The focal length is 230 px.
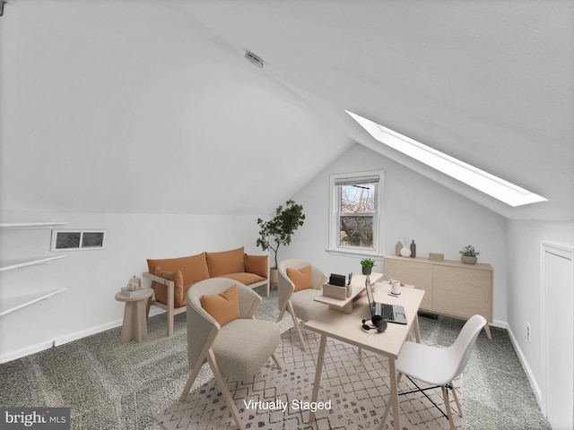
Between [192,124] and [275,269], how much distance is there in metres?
3.77

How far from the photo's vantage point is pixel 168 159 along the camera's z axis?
3.06 m

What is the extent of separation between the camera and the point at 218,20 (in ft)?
4.56

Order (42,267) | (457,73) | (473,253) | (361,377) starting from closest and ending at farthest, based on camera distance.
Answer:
(457,73) → (361,377) → (42,267) → (473,253)

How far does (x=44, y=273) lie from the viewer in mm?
2861

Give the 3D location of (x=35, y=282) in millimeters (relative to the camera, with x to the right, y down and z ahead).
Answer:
(-3072, 827, 2803)

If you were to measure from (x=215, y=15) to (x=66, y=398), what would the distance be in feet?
10.8

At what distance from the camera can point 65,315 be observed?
118 inches

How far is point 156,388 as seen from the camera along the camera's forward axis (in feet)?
7.29

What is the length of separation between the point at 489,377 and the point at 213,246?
4.55 m

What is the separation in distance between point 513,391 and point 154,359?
374 cm

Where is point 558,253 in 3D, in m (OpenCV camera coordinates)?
(2.11, 0.30, 1.79)

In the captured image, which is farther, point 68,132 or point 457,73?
point 68,132

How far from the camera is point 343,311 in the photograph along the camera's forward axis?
2.22 metres

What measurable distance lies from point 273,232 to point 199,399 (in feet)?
11.9

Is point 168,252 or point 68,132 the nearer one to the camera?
point 68,132

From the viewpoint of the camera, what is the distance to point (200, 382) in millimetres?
2311

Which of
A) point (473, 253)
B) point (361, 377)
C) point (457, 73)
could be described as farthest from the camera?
point (473, 253)

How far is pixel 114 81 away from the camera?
201 cm

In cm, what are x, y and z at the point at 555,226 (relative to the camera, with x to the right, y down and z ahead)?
(218, 9, 186)

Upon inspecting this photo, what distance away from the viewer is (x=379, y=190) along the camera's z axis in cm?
475

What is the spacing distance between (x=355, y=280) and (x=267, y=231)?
10.4 feet

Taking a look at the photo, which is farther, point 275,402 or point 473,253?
point 473,253
